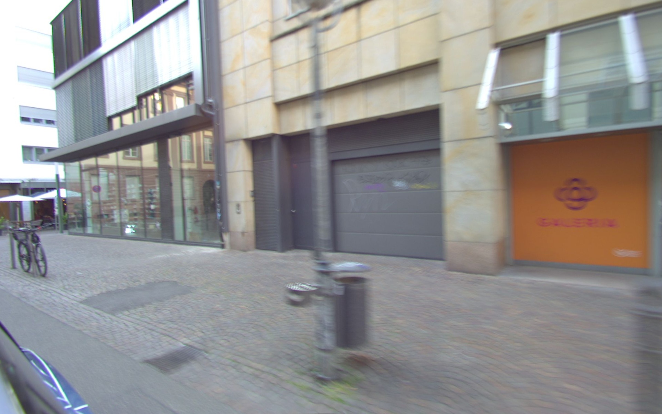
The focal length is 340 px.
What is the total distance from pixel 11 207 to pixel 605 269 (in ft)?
113

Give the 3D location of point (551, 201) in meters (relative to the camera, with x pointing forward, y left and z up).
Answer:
(6.27, -4.11, 0.08)

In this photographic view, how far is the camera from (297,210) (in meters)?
9.47

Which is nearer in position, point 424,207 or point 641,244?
point 641,244

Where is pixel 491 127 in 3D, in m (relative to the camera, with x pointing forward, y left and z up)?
(5.81, -2.81, 1.28)

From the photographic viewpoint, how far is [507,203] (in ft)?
21.5

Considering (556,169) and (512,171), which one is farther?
(512,171)

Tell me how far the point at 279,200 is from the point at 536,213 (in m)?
5.84

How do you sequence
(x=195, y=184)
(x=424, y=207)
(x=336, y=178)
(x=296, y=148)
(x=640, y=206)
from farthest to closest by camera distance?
(x=195, y=184) > (x=296, y=148) > (x=336, y=178) > (x=424, y=207) > (x=640, y=206)

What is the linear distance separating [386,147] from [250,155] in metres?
4.09

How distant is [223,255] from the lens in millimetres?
9778

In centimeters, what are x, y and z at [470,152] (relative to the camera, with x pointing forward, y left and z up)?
(605, -254, 92)

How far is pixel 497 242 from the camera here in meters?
5.90

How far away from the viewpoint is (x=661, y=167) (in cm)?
533

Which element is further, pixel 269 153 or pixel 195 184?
pixel 195 184

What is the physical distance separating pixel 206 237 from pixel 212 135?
315 cm

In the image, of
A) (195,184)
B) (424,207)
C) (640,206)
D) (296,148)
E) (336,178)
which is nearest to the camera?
(640,206)

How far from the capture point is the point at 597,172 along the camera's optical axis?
19.2 feet

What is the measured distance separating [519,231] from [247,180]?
6821mm

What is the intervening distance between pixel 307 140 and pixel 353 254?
313cm

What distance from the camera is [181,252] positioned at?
10.3m

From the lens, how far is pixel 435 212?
7276 mm

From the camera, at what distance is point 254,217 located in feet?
32.6
